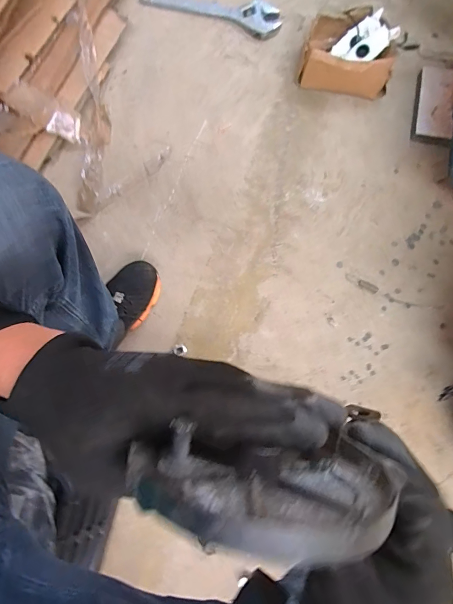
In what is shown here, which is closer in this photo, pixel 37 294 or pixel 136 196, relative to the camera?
pixel 37 294

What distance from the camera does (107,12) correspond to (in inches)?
33.37

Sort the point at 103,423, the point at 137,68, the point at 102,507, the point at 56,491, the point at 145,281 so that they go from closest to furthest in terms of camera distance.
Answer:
the point at 103,423
the point at 56,491
the point at 102,507
the point at 145,281
the point at 137,68

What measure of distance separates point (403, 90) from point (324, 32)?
22.7cm

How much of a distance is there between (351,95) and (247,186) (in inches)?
13.36

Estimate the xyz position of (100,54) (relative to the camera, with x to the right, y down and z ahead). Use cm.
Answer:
(-29.0, -55.9, 83.8)

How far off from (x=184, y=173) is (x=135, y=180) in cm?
11.2

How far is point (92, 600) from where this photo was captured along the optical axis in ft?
1.085

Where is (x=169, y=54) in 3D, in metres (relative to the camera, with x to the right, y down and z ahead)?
(-0.140, -0.582, 0.881)

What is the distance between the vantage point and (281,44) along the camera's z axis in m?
0.917

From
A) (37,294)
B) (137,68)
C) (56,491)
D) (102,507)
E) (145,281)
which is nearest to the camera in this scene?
(37,294)

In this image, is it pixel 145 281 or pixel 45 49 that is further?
pixel 45 49

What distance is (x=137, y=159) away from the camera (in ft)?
2.689

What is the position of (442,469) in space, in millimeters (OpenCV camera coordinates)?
(412, 325, 687)

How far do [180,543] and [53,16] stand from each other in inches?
43.42

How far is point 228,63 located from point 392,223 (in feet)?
1.781

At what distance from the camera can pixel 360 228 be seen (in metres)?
0.814

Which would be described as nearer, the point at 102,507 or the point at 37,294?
the point at 37,294

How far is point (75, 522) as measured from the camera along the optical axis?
0.495 meters

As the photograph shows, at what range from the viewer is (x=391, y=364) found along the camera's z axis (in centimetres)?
74.1

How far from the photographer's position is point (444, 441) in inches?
27.85

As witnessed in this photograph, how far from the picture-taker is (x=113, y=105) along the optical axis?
33.45 inches

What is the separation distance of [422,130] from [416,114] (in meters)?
0.042
